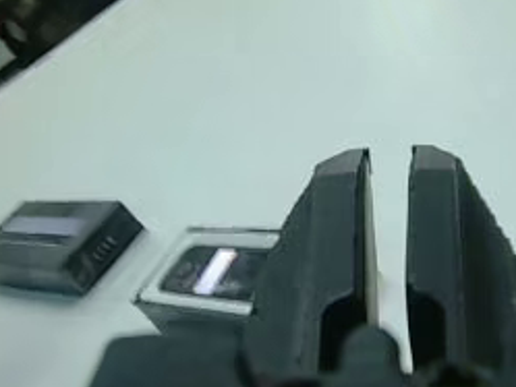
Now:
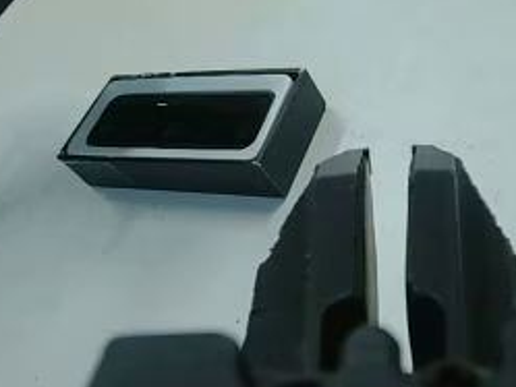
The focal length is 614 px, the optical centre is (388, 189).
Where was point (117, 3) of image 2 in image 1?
[209, 153]
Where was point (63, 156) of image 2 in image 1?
[136, 301]
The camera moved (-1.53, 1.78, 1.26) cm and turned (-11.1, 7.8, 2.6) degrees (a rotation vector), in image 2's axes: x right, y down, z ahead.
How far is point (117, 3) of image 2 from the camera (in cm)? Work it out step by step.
Match in image 1: (209, 153)
Lens distortion: small
Corrected for the turn = (209, 153) rotated by (11.1, -7.8, -2.6) degrees = (102, 36)
Parallax in y = 36 − 3 = 33 px
Pixels from centre = 36 − 189 = -153 px
Depth = (focal length × move down − pixels from centre × move ahead) / parallax = (614 × 1.78 − (-153) × 1.26) / 33 = (1092.92 − (-192.78)) / 33 = 1285.7 / 33 = 39.0 cm
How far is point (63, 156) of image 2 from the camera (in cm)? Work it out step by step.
Match in image 1: (136, 301)
Lens distortion: small
Corrected for the turn = (136, 301) rotated by (11.1, -7.8, -2.6) degrees = (41, 198)
Parallax in y = 198 − 156 = 42 px
Pixels from centre = 198 − 189 = 9 px
Depth = (focal length × move down − pixels from centre × move ahead) / parallax = (614 × 1.78 − 9 × 1.26) / 42 = (1092.92 − 11.34) / 42 = 1081.58 / 42 = 25.8 cm
